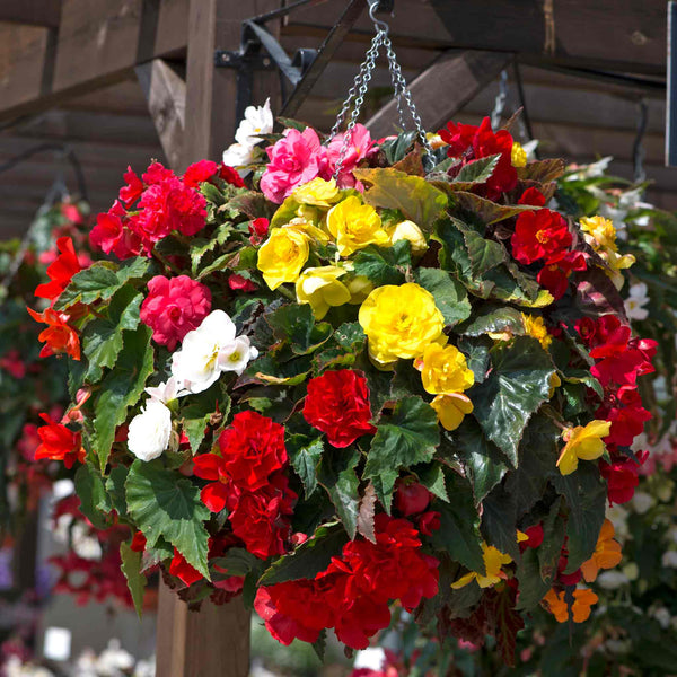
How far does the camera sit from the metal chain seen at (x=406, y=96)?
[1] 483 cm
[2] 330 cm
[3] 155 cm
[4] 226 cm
3
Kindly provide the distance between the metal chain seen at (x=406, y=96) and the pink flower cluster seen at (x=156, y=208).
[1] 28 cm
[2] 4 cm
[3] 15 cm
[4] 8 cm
1
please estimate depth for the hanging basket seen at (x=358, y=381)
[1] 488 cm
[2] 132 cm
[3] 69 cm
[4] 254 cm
2
